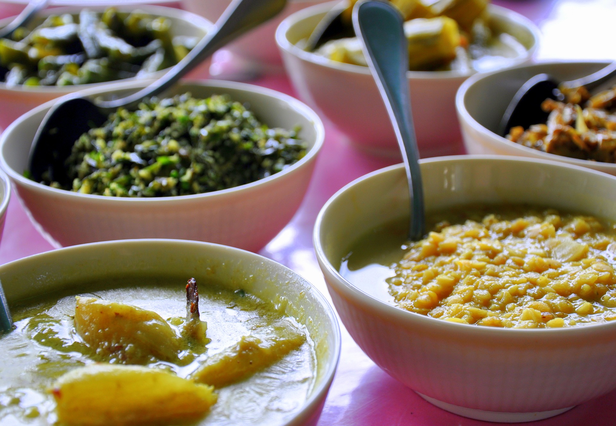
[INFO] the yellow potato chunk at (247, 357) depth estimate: 0.330 metres
